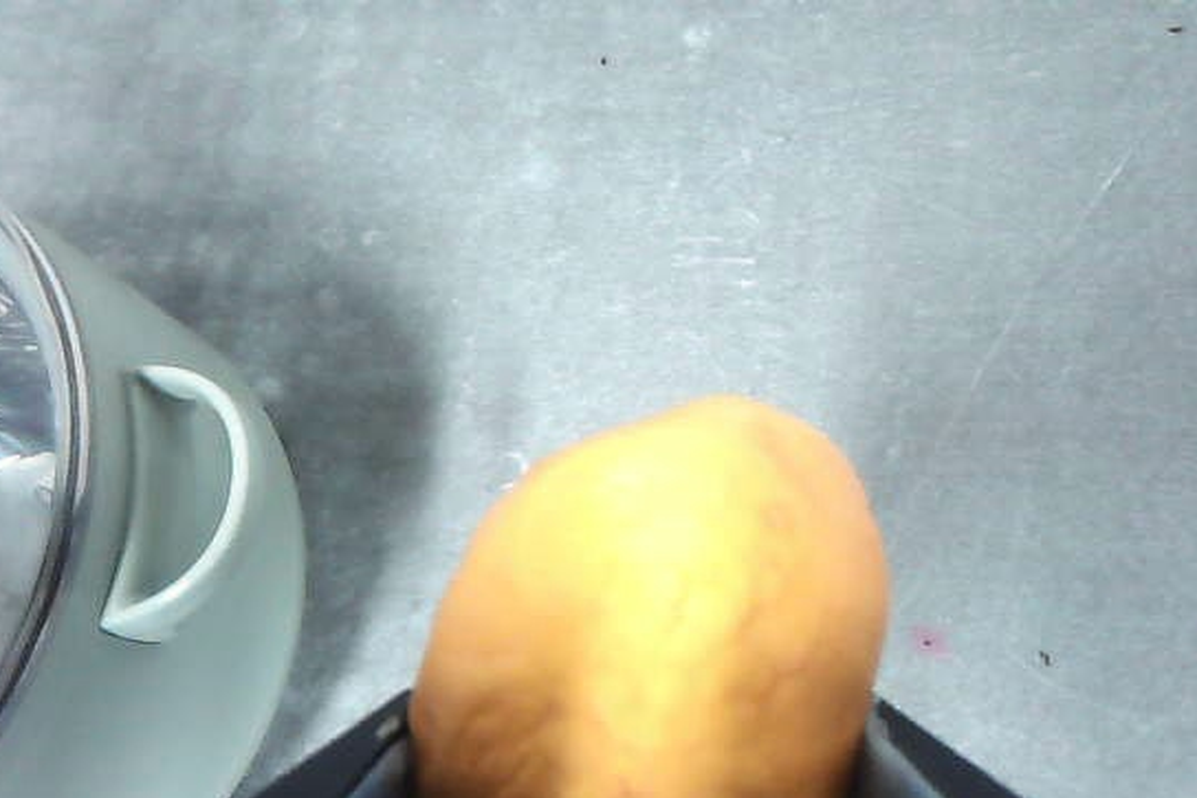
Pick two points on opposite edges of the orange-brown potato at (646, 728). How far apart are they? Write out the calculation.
Physical span ≈ 5.0 cm
Opposite edges: (417, 684), (851, 769)
Span in the image = √((851 − 417)² + (769 − 684)²) = 442 px
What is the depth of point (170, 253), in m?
0.421
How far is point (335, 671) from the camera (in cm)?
36.0
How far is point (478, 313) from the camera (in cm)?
39.2
